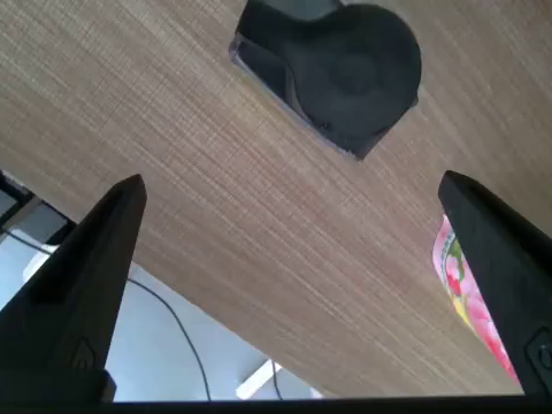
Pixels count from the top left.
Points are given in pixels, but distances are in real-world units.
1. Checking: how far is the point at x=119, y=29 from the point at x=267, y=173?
11.6 centimeters.
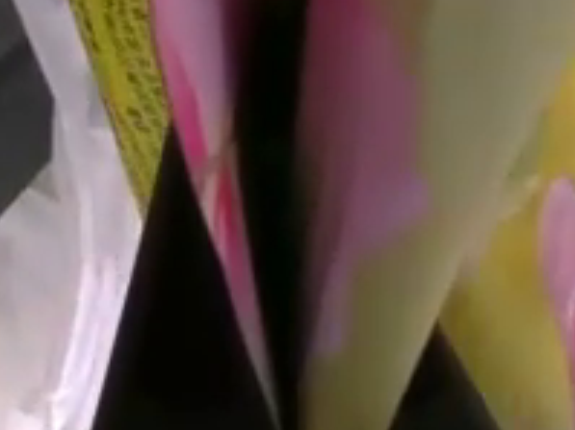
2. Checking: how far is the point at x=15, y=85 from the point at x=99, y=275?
5.6 centimeters.
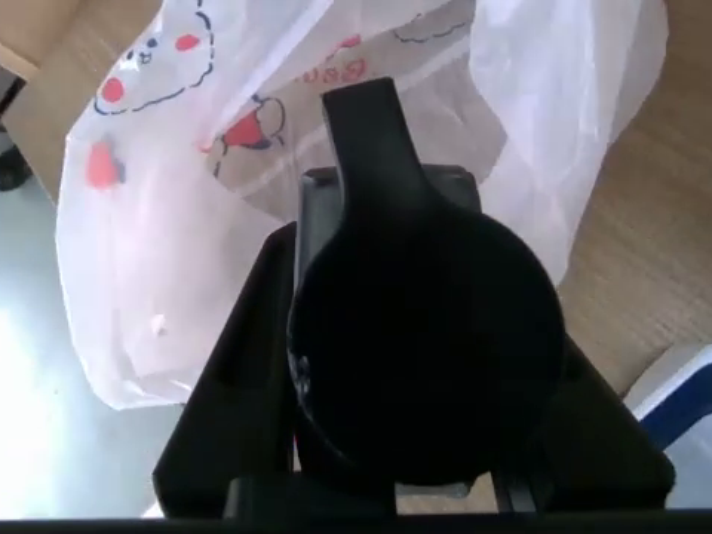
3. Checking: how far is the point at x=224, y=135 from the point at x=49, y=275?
146.6 centimeters.
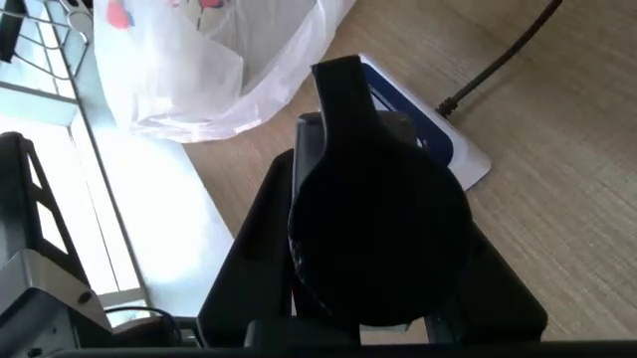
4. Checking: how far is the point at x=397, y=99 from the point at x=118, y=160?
229.2 centimeters.
